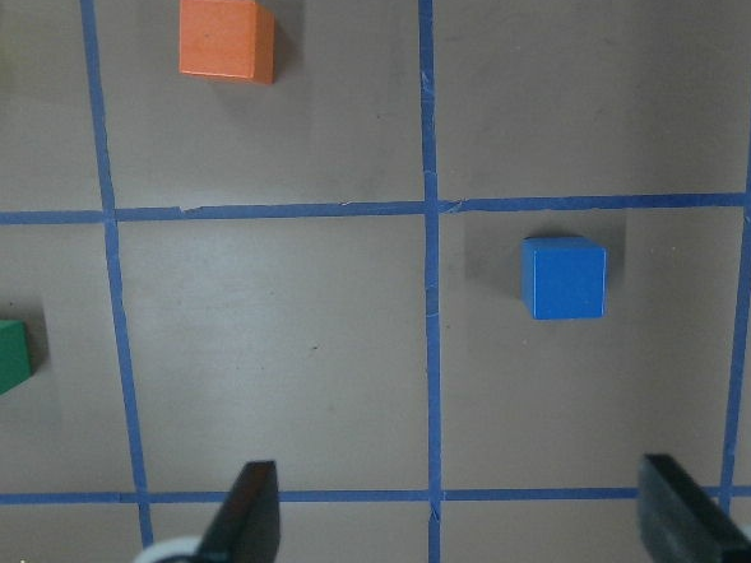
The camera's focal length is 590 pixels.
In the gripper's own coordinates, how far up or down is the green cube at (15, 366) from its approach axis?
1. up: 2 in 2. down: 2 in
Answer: 2
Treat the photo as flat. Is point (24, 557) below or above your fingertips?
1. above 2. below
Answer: 2
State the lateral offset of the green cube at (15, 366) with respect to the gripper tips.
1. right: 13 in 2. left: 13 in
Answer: 2
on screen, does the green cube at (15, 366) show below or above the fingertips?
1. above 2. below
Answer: 1
